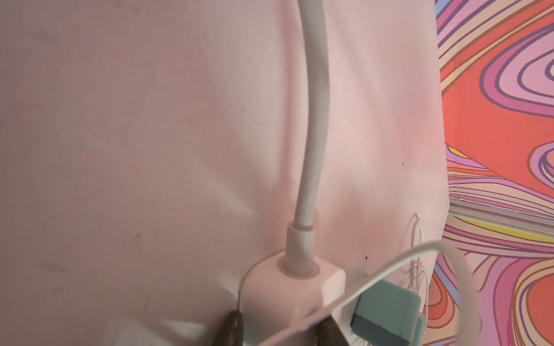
1. Would the point at (467, 91) be more than 10in from the camera in this shot?
a) Yes
b) No
a) Yes
2. The point at (475, 92) vs the point at (486, 48): is the first one nearer the camera?
a) Yes
b) No
b) No
3. Based on this photo, what's the distance between the point at (475, 92) and the point at (467, 91)? Give it in inches.
0.4in
4. Does the point at (412, 270) lie farther from the camera than the point at (529, 220)?
a) No
b) Yes
a) No
5. Could you estimate how far the point at (250, 190) is from the camera?
a) 3.6in
b) 7.0in
a) 3.6in
6. Is the point at (108, 340) more than 1.2in from where the picture was taken?
a) No
b) Yes
b) Yes
7. how far away is the point at (412, 270) from the point at (108, 340)
a) 27.6in
b) 15.9in
b) 15.9in
